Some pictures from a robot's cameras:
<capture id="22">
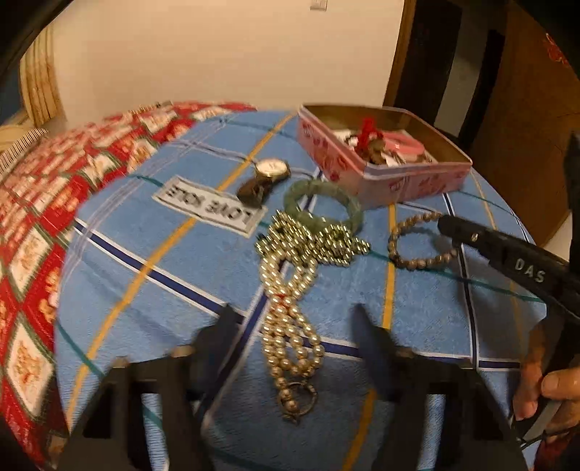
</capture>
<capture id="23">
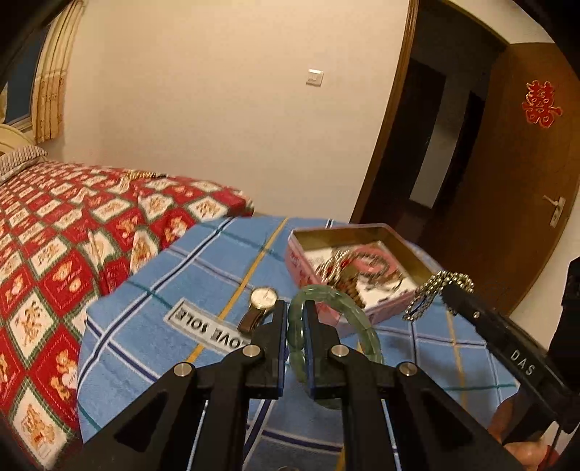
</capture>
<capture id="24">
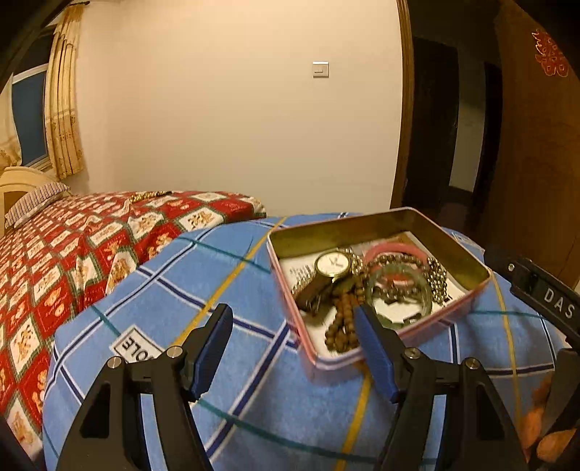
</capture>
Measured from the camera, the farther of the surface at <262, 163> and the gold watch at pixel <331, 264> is the surface at <262, 163>.
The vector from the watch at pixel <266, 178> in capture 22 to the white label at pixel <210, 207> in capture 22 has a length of two inches.
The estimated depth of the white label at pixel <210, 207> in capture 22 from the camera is seven inches.
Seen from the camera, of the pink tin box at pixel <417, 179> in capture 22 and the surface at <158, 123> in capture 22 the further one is the surface at <158, 123> in capture 22.
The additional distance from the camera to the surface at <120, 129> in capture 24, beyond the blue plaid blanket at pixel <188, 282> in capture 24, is forty-five inches.
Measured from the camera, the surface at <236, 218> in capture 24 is eighteen inches away.
